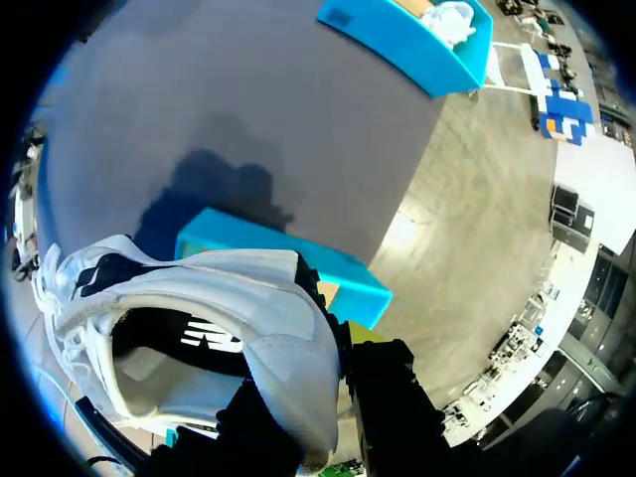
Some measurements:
Query: please estimate depth for pixel 295,313
Answer in a sentence.
Result: It's 82 mm away.
Query: Distance of pixel 501,156 from the lens? Answer in a sentence.
Result: It's roughly 1578 mm from the lens.
Query: Which is the closer of the two, pixel 478,271 or pixel 431,360? Answer in a sentence.
Result: The closer one is pixel 478,271.
